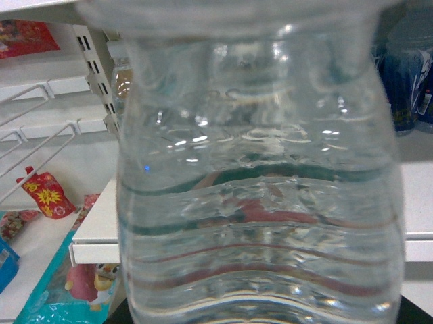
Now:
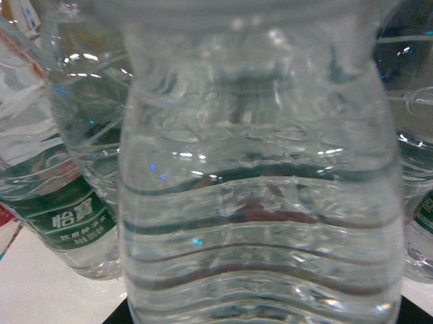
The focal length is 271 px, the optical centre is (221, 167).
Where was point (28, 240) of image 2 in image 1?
[113, 186]
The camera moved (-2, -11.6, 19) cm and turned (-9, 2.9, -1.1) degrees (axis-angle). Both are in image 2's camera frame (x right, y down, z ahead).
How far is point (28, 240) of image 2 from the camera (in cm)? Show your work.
Match in image 1: (113, 186)
Lens distortion: small
Without the rotation = (113, 186) rotated by (9, -2.9, 1.1) degrees = (97, 141)
Parallax in y = 141 - 240 = -99 px
Pixels from centre = 141 - 167 = -26 px
Depth = (focal length · move down - pixels from centre · move ahead) / parallax = (271 · (-11.6) - (-26) · 19) / (-99) = (-3143.6 - (-494)) / (-99) = -2649.6 / (-99) = 26.8 cm
